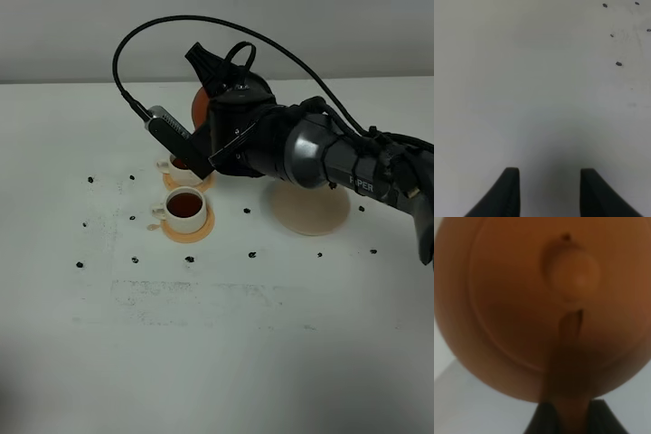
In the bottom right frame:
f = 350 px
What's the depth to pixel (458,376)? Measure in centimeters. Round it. 41 cm
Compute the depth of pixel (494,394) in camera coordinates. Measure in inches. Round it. 16 in
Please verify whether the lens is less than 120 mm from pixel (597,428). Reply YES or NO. YES
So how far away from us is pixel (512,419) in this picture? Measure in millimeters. 393 mm
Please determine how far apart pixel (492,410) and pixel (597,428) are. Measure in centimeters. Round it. 32 cm
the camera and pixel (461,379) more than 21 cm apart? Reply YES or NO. YES
